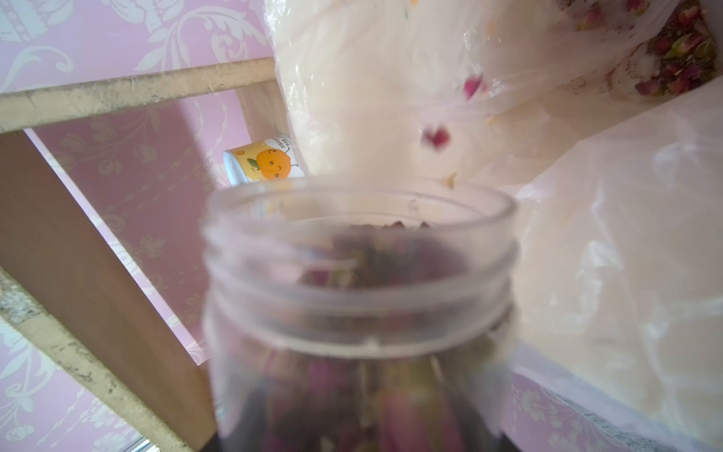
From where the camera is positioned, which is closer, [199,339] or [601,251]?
[601,251]

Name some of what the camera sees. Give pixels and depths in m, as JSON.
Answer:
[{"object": "liner", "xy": [586, 274], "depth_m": 0.076}, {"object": "tin", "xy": [266, 162], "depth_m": 0.248}]

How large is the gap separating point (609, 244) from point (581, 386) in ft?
0.13

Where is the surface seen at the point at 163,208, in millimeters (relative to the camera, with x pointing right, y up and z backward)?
(-280, 18, -364)

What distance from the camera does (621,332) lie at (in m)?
0.07

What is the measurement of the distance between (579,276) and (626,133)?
0.147 ft

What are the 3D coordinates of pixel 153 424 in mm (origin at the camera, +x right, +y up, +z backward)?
(-165, -152, -203)

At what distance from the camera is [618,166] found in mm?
75

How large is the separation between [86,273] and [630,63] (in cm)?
47.8

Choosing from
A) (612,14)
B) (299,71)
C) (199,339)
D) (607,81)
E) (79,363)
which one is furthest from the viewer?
(199,339)

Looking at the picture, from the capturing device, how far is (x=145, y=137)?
0.33 m

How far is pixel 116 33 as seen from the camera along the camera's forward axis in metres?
0.28

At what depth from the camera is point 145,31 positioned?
291mm

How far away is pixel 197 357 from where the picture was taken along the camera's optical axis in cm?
44.9

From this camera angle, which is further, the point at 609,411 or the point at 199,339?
the point at 199,339

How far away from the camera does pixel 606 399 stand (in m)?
0.07

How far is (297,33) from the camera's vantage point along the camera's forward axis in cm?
12.7

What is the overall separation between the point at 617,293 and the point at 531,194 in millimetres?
38
